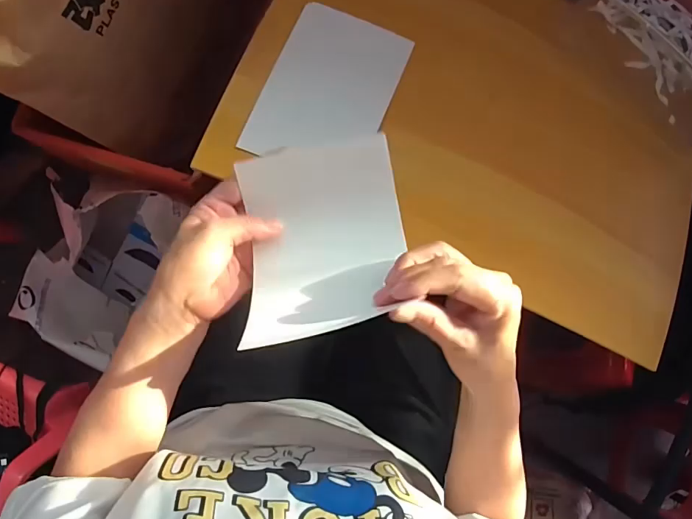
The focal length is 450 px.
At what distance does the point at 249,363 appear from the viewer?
51.2 centimetres

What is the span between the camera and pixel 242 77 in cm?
42.8

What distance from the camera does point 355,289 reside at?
12.40 inches

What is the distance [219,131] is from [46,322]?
22.19 inches

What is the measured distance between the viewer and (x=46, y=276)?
2.403ft

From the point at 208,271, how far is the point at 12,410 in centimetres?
59.8

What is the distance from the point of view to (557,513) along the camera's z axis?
78.6 centimetres

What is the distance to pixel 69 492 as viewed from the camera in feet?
0.87

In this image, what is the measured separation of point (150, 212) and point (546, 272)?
0.58 meters

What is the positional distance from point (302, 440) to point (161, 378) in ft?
0.48

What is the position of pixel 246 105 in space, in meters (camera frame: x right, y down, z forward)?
(-0.096, -0.155, 0.426)

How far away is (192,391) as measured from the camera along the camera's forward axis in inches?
19.74

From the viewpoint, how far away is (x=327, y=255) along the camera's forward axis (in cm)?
36.5

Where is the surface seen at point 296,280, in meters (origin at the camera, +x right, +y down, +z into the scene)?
(-0.039, 0.017, 0.359)

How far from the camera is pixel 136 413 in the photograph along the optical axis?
322 mm

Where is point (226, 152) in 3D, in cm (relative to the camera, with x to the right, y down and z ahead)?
(-11.4, -10.4, 41.9)
